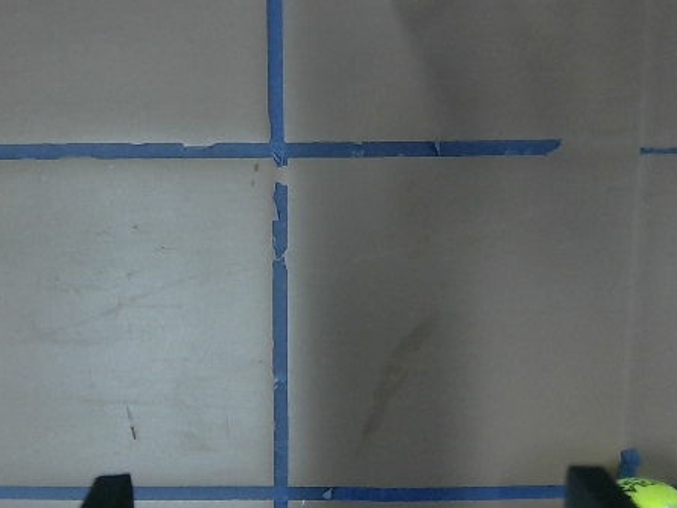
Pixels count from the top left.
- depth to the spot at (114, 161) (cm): 45.8
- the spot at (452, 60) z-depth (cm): 45.8
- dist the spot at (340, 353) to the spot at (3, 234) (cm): 24.2
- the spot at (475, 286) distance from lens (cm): 48.3
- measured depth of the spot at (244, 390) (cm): 48.6
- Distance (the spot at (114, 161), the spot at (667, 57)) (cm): 36.6
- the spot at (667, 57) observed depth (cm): 46.5
